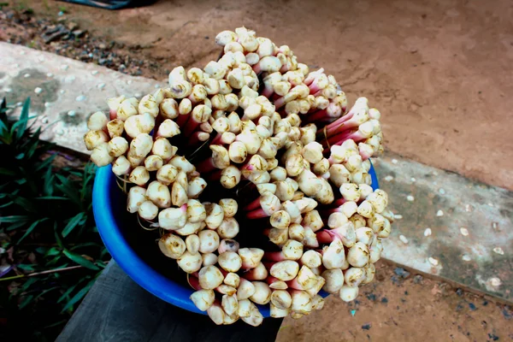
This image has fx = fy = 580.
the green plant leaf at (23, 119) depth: 124.2 centimeters
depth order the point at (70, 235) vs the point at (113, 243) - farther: The point at (70, 235)
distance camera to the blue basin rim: 68.1 centimeters
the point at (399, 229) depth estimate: 130.2 centimeters
